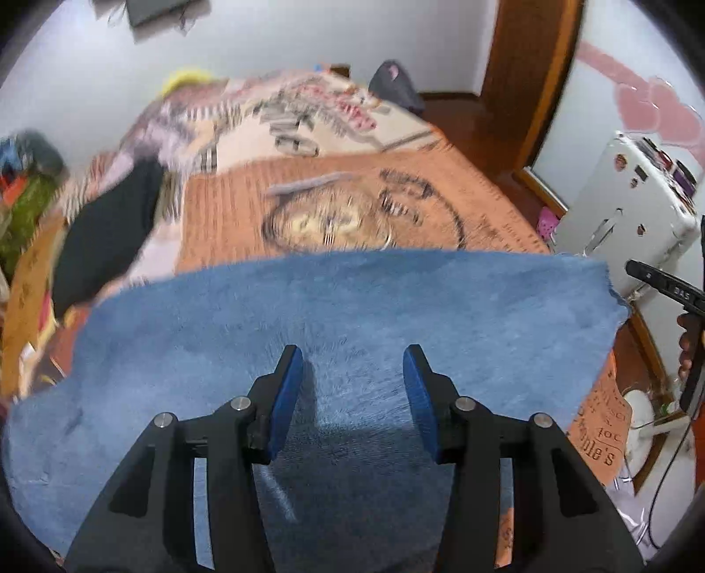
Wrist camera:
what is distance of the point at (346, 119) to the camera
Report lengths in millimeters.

About 380 mm.

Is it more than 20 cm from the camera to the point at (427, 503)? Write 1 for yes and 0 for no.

0

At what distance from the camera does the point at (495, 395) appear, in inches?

About 5.3 in.

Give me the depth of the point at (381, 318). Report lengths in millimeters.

About 159 mm.

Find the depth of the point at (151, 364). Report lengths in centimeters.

About 13.6 cm.

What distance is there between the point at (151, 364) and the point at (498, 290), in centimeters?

About 25.6 cm.

